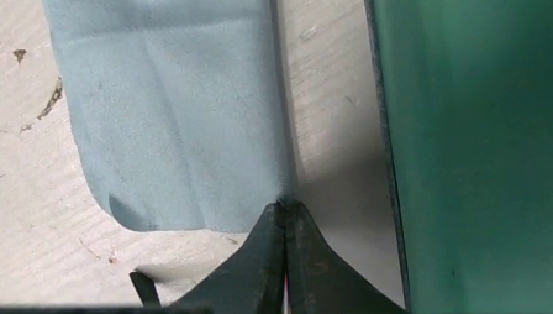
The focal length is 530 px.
How far off is point (x=503, y=11) from whoever took this picture? Tell me briefly.
Somewhere near 108 mm.

Give the depth of point (x=238, y=255) relative to the camera. Tell me briefly.
The depth is 103 mm.

Estimate depth: point (x=241, y=160). Tell me briefly.
Its depth is about 146 mm.

